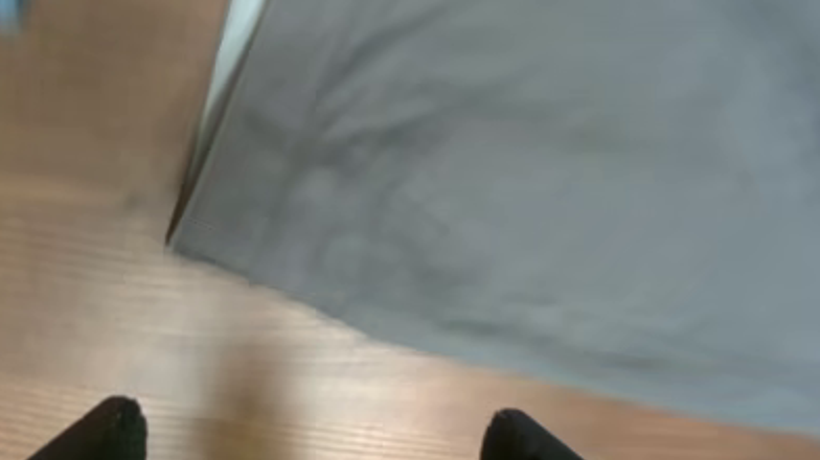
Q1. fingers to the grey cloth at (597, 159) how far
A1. Around 32.9 cm, I'd say.

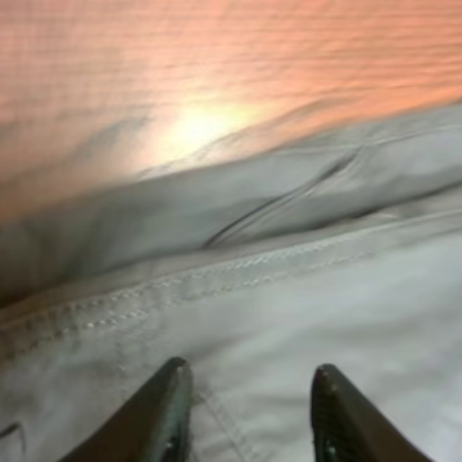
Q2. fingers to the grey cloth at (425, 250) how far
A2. Around 13.7 cm, I'd say.

